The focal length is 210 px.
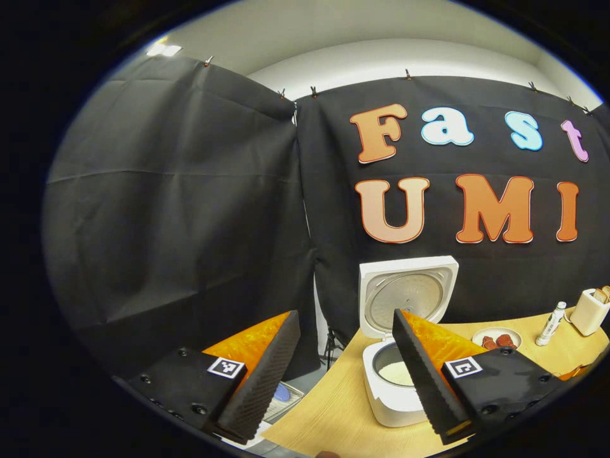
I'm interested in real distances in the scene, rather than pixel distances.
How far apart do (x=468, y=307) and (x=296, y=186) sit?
1.07 m

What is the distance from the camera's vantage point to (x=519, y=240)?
0.47 meters

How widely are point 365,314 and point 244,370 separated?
406mm

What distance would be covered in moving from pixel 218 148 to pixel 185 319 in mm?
657

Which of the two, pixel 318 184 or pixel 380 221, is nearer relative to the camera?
pixel 380 221

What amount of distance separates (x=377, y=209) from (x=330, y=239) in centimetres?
29.2

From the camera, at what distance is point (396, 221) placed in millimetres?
810

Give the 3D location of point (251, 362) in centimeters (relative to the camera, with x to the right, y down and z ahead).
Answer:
(-3.2, 7.7, 8.1)

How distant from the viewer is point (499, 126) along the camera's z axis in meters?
0.45

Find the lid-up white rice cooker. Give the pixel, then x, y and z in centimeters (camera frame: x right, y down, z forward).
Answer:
(405, 299), at (22.4, 18.6, 39.6)

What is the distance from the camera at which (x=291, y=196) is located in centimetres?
97.1

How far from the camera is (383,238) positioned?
0.86 meters

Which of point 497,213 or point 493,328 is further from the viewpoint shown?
point 497,213

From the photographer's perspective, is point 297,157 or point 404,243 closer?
point 404,243

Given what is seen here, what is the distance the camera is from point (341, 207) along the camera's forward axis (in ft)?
3.20

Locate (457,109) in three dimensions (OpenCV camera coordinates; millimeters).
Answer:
(642, -629, 561)

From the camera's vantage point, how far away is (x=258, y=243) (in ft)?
2.58

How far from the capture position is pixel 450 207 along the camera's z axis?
657mm
